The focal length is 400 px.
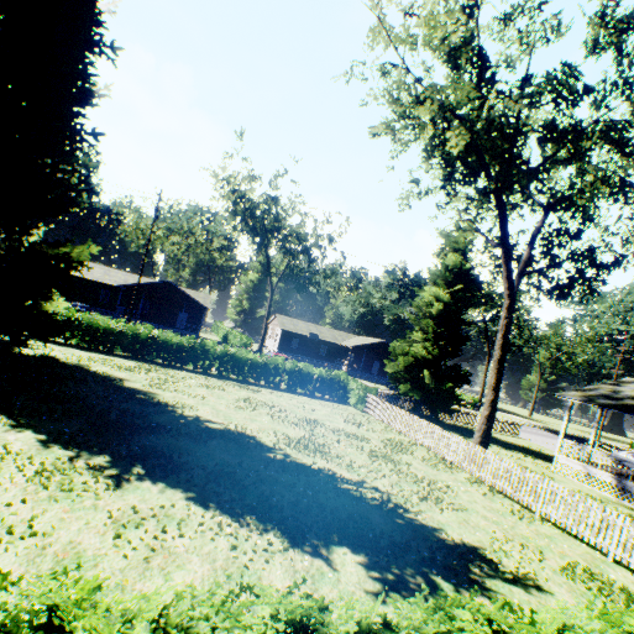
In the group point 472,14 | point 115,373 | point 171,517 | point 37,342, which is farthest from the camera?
point 37,342

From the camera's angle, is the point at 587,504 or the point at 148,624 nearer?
the point at 148,624

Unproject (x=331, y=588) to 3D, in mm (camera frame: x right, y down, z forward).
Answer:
(250, 4683, 6441)

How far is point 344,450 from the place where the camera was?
1575 cm

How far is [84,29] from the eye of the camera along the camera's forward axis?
1644cm

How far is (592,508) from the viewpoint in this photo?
1191 centimetres

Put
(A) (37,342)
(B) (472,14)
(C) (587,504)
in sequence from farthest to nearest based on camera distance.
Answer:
(A) (37,342), (B) (472,14), (C) (587,504)

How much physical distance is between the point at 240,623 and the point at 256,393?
2117 cm

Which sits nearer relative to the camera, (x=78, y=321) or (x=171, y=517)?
(x=171, y=517)

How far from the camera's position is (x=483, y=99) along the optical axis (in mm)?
16979

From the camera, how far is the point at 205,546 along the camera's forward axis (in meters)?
6.71

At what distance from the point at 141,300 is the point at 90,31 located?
112ft

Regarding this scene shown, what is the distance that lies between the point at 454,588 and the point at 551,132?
16618 mm

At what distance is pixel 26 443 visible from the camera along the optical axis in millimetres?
8998

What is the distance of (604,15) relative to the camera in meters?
14.3

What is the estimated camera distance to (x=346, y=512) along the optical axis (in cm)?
976

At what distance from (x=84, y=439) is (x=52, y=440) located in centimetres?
72

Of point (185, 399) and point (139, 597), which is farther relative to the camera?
point (185, 399)

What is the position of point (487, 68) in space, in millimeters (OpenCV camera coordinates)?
(7105, -10270, 17562)

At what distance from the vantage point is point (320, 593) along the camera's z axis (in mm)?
6230

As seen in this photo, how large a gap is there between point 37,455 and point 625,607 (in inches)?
426

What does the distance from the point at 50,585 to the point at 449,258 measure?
105ft

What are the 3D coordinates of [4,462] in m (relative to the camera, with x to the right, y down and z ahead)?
(-6.47, 3.04, 7.82)
